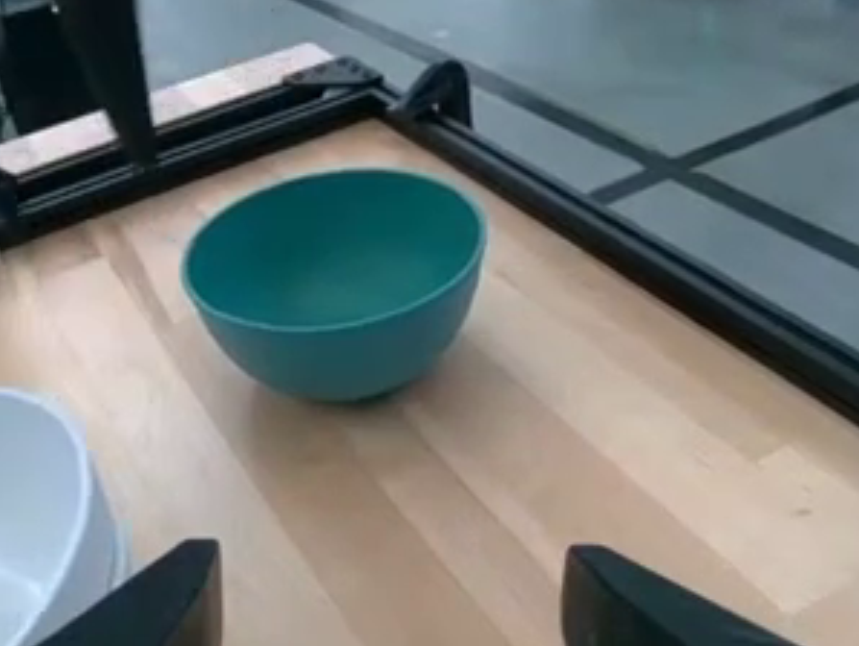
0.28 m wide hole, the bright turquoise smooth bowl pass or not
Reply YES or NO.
YES.

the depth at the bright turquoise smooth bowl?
0.529 m.

